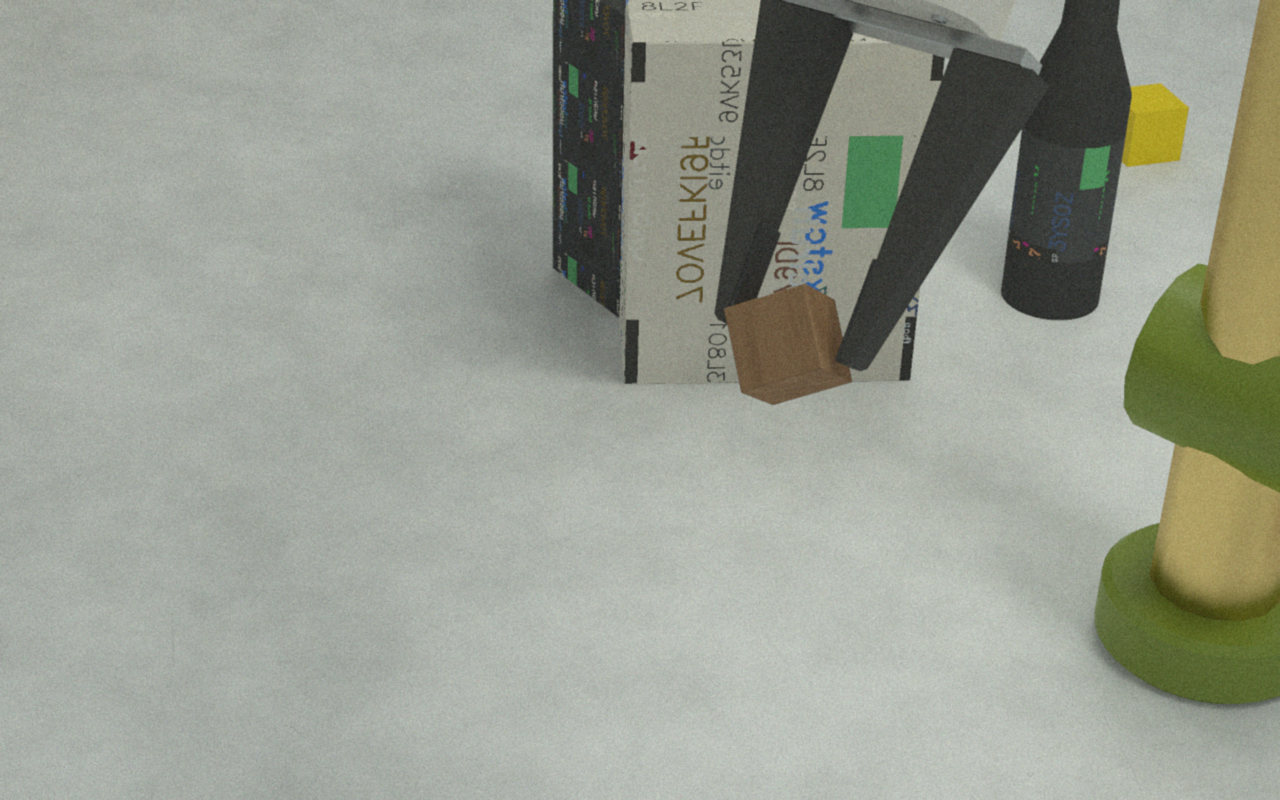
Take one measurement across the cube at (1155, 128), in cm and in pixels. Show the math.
True span ≈ 5.6 cm
Edges: (1151, 163), (1161, 84)
Span in pixels = √((1161 − 1151)² + (163 − 84)²) = 80 px
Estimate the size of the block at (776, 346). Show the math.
True span ≈ 3.5 cm
Edges: (734, 356), (841, 332)
Span in pixels = √((841 − 734)² + (356 − 332)²) = 110 px
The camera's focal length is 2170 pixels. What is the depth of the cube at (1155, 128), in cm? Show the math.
Distance = focal length × true span / span in pixels = 2170 × 5.6 / 80 = 151.9 cm
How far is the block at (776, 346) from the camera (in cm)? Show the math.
Distance = focal length × true span / span in pixels = 2170 × 3.5 / 110 = 69.0 cm
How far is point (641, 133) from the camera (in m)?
1.149
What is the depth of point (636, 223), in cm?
117.8
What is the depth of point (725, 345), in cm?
122.4
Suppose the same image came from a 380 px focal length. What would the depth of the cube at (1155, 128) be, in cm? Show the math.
Distance = focal length × true span / span in pixels = 380 × 5.6 / 80 = 26.6 cm
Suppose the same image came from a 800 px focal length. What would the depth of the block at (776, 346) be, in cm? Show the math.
Distance = focal length × true span / span in pixels = 800 × 3.5 / 110 = 25.5 cm
